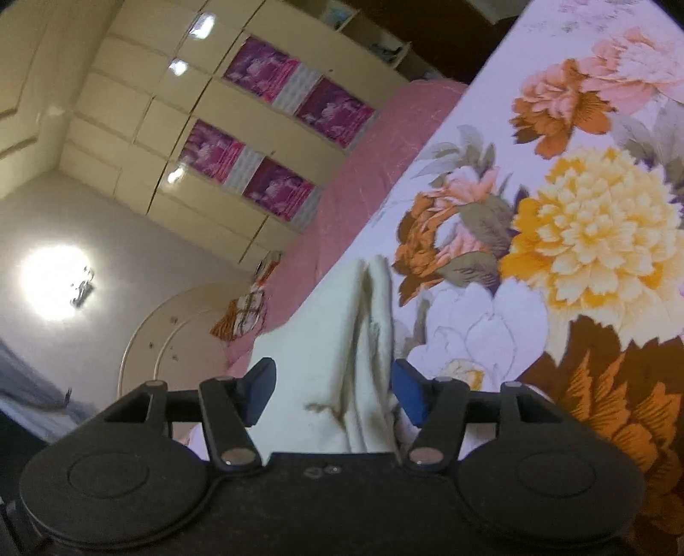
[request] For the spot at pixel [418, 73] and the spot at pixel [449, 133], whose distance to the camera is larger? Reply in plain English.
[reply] Between the spot at pixel [449, 133] and the spot at pixel [418, 73], the one that lies farther from the camera is the spot at pixel [418, 73].
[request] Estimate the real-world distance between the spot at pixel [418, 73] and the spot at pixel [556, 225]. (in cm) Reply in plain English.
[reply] The direct distance between the spot at pixel [418, 73] and the spot at pixel [556, 225] works out to 283 cm.
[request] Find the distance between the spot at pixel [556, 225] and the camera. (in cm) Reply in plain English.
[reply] From the lens, the spot at pixel [556, 225] is about 15 cm away.
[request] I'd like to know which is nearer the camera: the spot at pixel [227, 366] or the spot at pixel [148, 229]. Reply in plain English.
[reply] Of the spot at pixel [227, 366] and the spot at pixel [148, 229], the shallower in depth is the spot at pixel [227, 366].
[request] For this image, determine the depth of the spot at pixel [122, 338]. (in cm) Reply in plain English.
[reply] The spot at pixel [122, 338] has a depth from the camera of 159 cm.
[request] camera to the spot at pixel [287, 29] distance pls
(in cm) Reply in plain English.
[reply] From where the picture was taken, the spot at pixel [287, 29] is about 167 cm away.
